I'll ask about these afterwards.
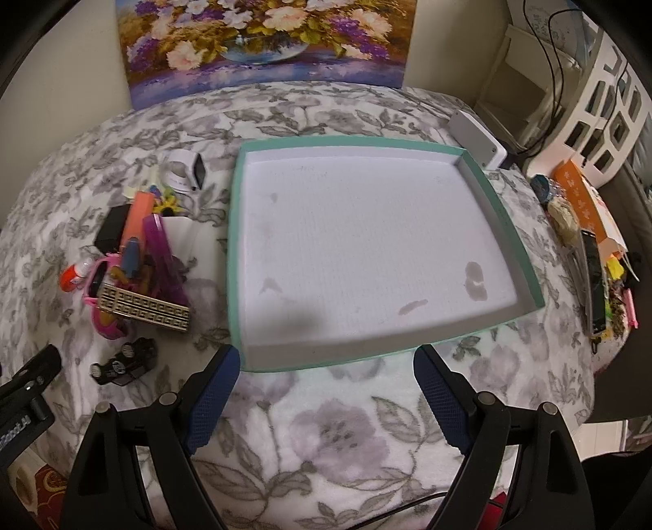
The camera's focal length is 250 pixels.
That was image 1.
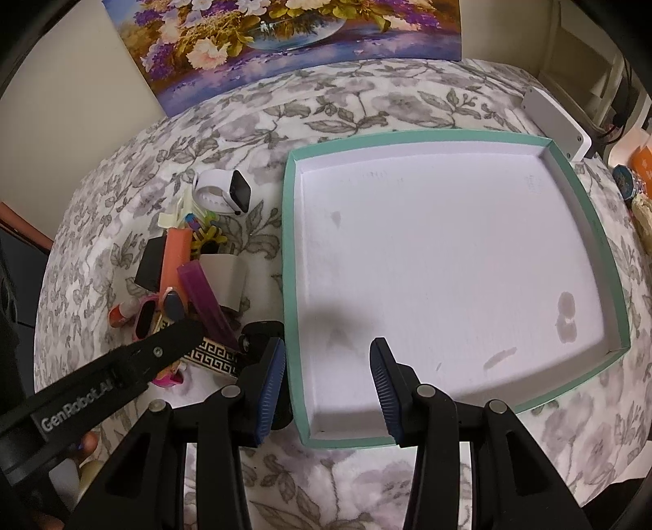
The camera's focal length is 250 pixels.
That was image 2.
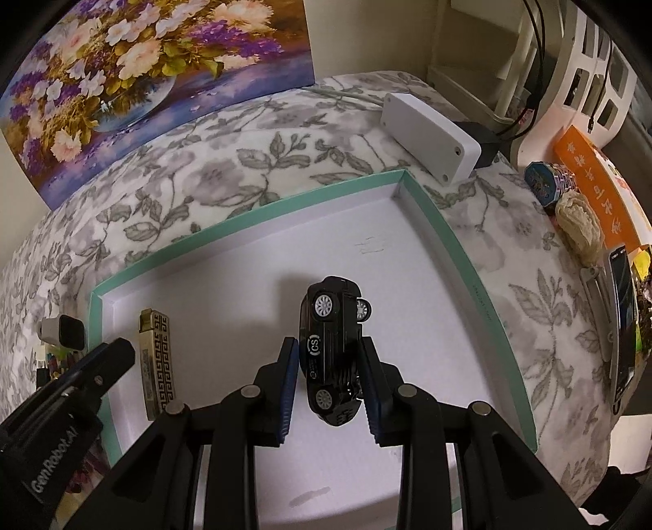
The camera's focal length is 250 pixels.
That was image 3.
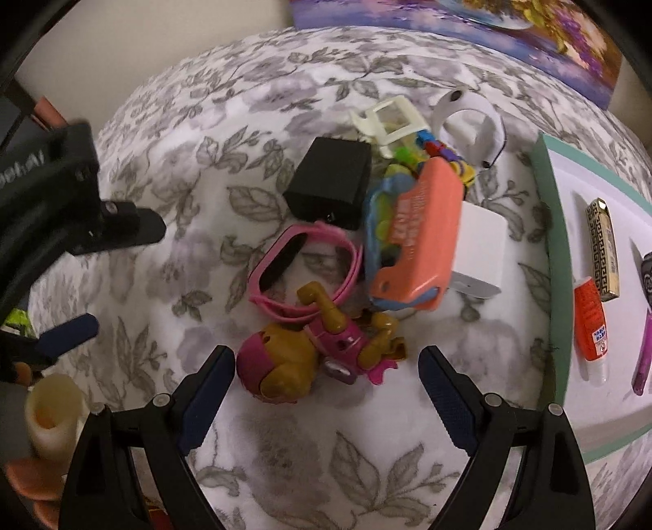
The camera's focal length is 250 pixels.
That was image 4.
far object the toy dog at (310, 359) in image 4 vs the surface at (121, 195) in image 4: the surface at (121, 195) in image 4
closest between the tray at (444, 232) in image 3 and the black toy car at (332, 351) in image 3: the black toy car
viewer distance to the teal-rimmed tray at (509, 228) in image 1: 0.226 meters
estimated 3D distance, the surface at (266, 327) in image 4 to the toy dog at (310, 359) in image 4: 0.026 meters
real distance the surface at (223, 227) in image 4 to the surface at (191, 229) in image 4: 0.032 meters
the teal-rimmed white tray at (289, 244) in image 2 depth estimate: 0.175 meters
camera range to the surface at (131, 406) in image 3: 0.139 meters
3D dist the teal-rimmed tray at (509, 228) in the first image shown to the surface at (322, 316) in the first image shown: 0.235 meters
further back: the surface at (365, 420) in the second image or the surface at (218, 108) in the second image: the surface at (218, 108) in the second image
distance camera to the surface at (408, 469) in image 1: 0.146 meters
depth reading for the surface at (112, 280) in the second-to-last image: 0.153 meters
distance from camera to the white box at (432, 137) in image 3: 0.183 meters
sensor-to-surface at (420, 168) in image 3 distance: 0.213 meters
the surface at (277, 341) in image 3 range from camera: 0.157 meters
